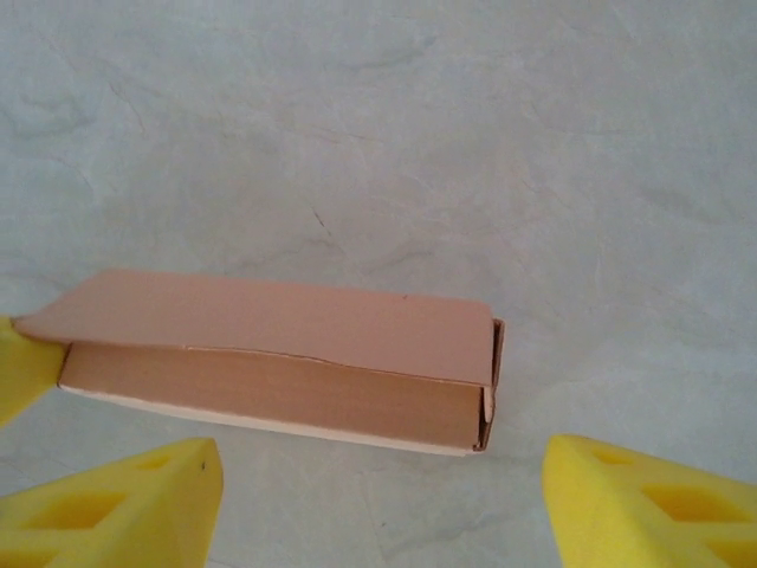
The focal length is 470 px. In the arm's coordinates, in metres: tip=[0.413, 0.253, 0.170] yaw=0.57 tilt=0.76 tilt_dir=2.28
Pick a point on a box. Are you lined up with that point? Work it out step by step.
Box: pixel (337, 363)
Spot straight below the gripper: (400, 449)
Error right in the picture ≈ -0.017 m
Error up in the picture ≈ 0.024 m
Picture right, in the arm's axes = (cos(yaw), sin(yaw)) = (cos(0.57), sin(0.57)) = (0.842, 0.540)
Picture up, in the arm's axes = (-sin(yaw), cos(yaw)) = (-0.540, 0.842)
Move = error right × picture right + error up × picture up = -0.017 × (0.842, 0.540) + 0.024 × (-0.540, 0.842) = (-0.027, 0.011) m
Target = tip + move = (0.413, 0.253) + (-0.027, 0.011) = (0.386, 0.264) m
Distance to move = √((-0.027)² + 0.011²) = 0.029 m
Lined up (within 0.02 m)? 0.029 ≥ 0.02, so no
